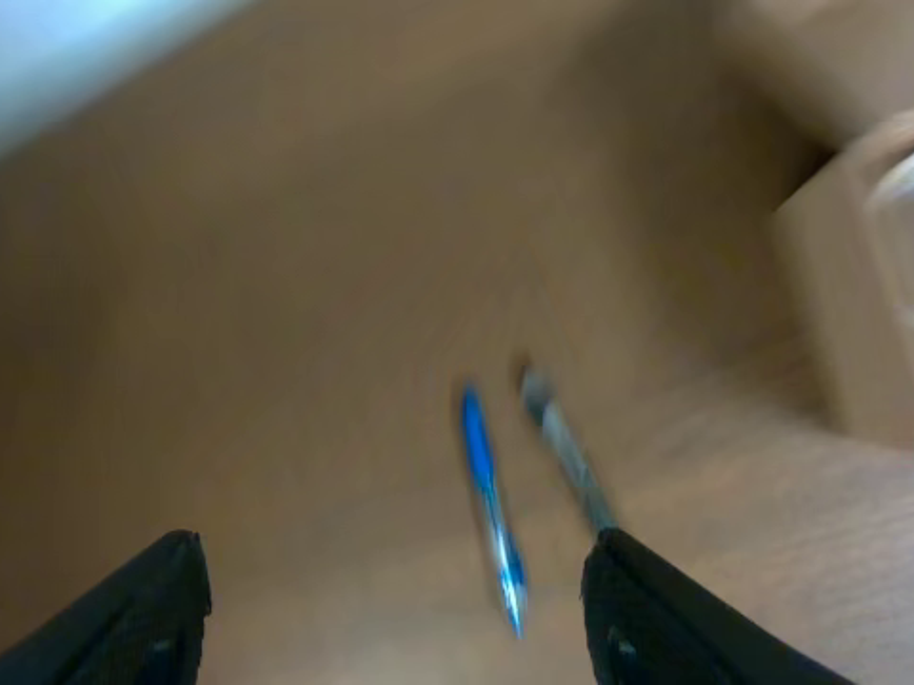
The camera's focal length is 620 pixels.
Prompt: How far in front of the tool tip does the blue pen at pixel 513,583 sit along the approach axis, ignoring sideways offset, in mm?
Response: 190 millimeters

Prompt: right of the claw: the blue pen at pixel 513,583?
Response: yep

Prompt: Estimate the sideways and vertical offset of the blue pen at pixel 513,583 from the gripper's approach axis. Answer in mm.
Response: 61 millimeters to the right, 211 millimeters down

